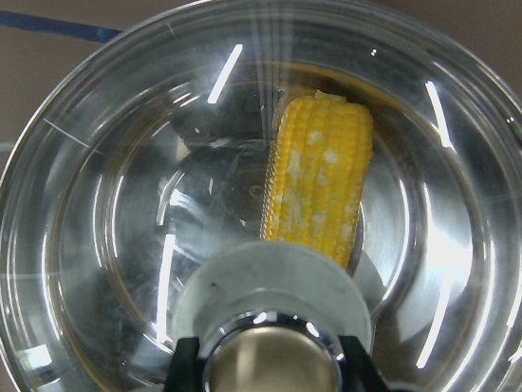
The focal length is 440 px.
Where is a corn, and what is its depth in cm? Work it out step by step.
Position in the image: (320, 159)
Opposite edges: (271, 166), (362, 185)
Span in the image = sqrt((362 - 271)**2 + (185 - 166)**2) = 93 px
Real span ~ 4.9 cm
Distance = focal length * real span / span in the image = 440 * 4.9 / 93 = 23.2 cm
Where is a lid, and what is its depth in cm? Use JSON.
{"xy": [134, 178], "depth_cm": 26.8}
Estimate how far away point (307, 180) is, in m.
0.224
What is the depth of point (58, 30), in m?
0.303
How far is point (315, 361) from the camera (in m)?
0.136
